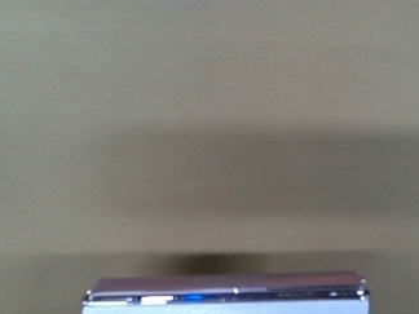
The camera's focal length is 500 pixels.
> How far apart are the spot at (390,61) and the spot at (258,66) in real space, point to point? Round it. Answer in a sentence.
Measured in 3D, the distance from the spot at (390,61) to the spot at (258,66) is 5 cm.
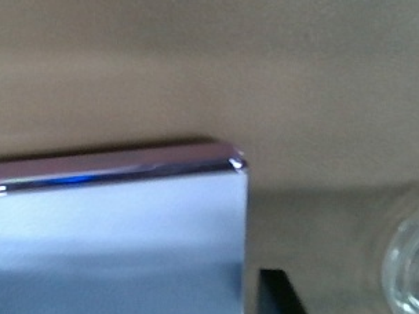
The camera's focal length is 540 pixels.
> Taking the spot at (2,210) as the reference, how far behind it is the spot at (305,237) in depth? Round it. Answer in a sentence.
The depth of the spot at (305,237) exceeds that of the spot at (2,210) by 5 cm.
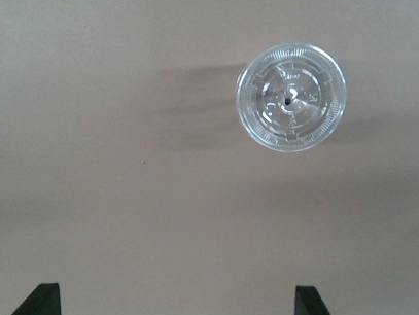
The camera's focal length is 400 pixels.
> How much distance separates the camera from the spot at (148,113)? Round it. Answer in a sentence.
The distance between the lens and the spot at (148,113) is 50 cm.
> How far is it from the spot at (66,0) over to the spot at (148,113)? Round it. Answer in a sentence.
Measured point to point, the spot at (66,0) and the spot at (148,113) are 16 cm apart.
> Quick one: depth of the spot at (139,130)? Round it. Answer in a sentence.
The camera's distance to the spot at (139,130) comes out to 50 cm.
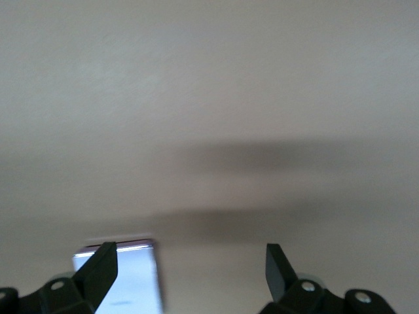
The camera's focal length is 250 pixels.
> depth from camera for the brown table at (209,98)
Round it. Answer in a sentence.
From the lens, the brown table at (209,98) is about 24 cm away.
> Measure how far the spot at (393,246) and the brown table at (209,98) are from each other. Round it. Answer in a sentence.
Measured in 3D, the distance from the spot at (393,246) to the brown table at (209,98) is 25 cm.
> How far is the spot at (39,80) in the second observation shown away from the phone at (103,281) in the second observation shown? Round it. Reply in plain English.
Straight-line distance, the spot at (39,80) in the second observation shown to the phone at (103,281) in the second observation shown: 6 cm.
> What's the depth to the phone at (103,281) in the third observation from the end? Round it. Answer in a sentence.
By my estimate, the phone at (103,281) in the third observation from the end is 15 cm from the camera.
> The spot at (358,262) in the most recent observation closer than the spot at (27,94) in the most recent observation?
no
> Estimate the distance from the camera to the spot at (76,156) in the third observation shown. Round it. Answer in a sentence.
The estimated depth of the spot at (76,156) in the third observation shown from the camera is 51 cm.
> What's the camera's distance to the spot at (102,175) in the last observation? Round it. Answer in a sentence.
Relative to the camera, the spot at (102,175) in the last observation sits at a depth of 24 cm.
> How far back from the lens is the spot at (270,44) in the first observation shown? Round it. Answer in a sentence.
The spot at (270,44) in the first observation shown lies at roughly 17 cm from the camera.
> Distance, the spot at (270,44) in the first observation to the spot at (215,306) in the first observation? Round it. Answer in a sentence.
The spot at (270,44) in the first observation and the spot at (215,306) in the first observation sit about 9 cm from each other.
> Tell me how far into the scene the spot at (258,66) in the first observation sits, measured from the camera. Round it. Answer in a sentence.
The spot at (258,66) in the first observation is at a depth of 17 cm.
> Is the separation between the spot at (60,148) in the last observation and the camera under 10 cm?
no
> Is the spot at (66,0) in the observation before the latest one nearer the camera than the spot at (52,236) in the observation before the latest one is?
yes
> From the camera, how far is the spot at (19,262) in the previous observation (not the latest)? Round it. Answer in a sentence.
The z-distance from the camera to the spot at (19,262) in the previous observation (not the latest) is 55 cm.
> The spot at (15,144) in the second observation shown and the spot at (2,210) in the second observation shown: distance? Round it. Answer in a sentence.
The spot at (15,144) in the second observation shown and the spot at (2,210) in the second observation shown sit about 2 cm from each other.
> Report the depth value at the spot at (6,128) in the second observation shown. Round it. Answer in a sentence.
By my estimate, the spot at (6,128) in the second observation shown is 14 cm from the camera.
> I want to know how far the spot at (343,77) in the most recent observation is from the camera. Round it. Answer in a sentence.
The spot at (343,77) in the most recent observation lies at roughly 24 cm from the camera.
